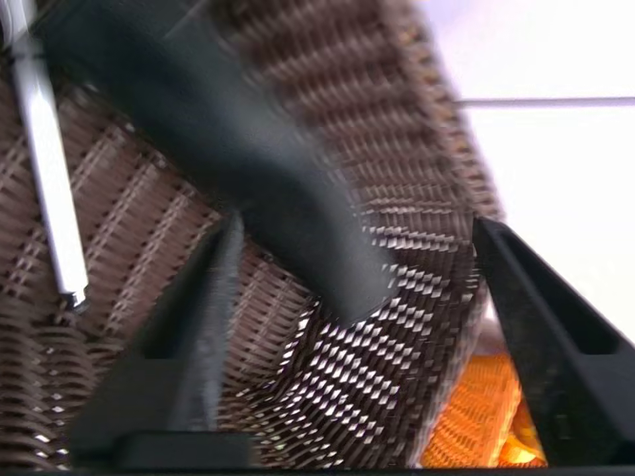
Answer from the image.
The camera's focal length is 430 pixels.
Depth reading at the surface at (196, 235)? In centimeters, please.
21.5
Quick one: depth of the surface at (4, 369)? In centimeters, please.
13.2
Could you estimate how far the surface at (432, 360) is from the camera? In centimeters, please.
24.0
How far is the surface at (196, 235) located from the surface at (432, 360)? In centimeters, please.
14.6
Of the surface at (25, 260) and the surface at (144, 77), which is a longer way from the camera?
surface at (25, 260)
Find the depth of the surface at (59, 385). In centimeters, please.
14.3
